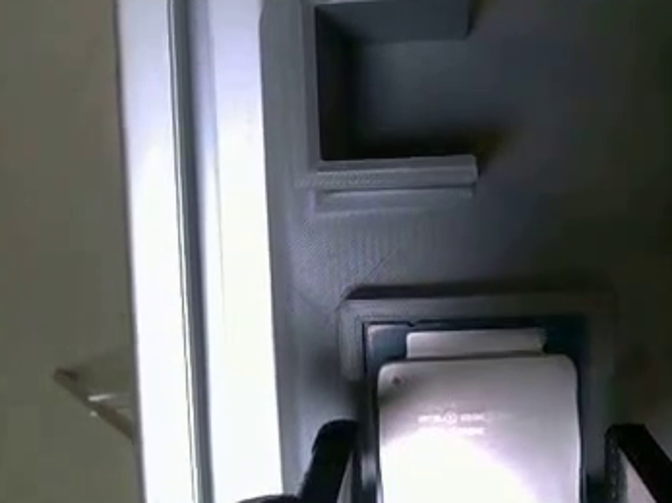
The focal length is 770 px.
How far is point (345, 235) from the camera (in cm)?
17.3
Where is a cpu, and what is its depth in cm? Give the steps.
Location: (479, 455)
Opposite edges: (377, 447), (582, 440)
Span in pixels = √((582 − 377)² + (447 − 440)²) = 205 px
True span ≈ 4.2 cm
Distance from the camera = focal length × true span / span in pixels = 770 × 4.2 / 205 = 15.8 cm
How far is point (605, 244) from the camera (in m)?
0.170
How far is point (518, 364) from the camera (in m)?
0.157
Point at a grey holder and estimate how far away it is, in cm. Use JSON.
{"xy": [607, 182], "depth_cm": 16.9}
